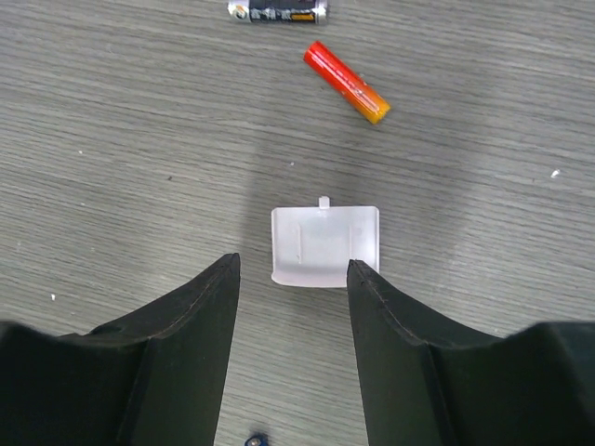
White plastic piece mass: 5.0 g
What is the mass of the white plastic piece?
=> 5.0 g
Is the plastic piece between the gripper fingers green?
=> No, it's white.
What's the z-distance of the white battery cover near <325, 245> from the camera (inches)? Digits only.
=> 6.6
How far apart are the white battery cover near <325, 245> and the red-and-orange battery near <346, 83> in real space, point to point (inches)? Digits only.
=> 2.8
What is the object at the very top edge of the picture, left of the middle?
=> A black-and-silver battery.
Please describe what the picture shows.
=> Two black gripper fingers reach toward a white plastic piece on a grey wood-grain surface, with a red-and-orange battery and another battery farther up.
